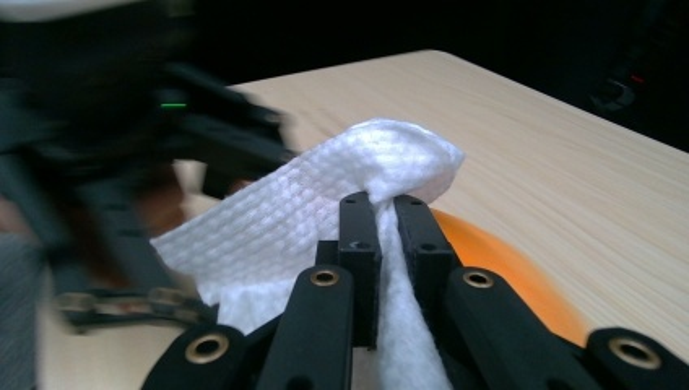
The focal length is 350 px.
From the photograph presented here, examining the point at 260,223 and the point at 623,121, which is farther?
the point at 623,121

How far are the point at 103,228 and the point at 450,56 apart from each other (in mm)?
630

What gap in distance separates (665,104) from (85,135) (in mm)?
1900

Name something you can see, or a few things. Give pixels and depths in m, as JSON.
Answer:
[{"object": "white wipe", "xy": [325, 202], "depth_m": 0.120}]

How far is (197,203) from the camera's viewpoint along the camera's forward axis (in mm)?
290

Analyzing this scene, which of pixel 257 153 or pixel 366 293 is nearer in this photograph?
pixel 366 293

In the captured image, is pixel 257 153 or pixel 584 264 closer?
pixel 257 153

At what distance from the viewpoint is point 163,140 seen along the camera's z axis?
13.5 cm

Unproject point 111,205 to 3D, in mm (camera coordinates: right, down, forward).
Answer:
(-75, 4, 114)

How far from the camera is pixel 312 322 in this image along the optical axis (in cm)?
5.7

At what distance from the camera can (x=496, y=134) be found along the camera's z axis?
41.1cm

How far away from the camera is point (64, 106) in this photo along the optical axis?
0.371 ft

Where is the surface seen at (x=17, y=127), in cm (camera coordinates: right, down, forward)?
(-10.2, -2.1, 10.9)

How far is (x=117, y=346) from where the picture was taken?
19.8cm

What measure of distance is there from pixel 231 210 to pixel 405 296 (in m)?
0.060

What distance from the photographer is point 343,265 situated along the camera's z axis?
7.5cm

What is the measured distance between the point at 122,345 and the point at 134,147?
13.3 cm

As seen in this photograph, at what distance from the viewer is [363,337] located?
77 mm
